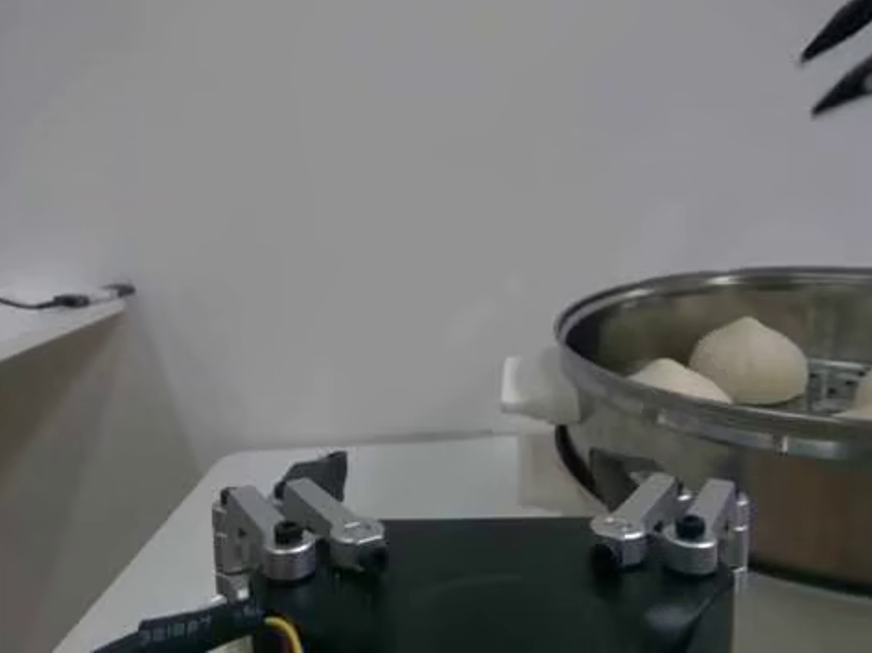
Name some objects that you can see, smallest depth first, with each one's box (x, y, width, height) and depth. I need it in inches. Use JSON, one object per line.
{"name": "white steamed bun", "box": [629, 358, 101, 44], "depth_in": 13.3}
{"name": "white steamed bun", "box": [689, 317, 118, 89], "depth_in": 15.9}

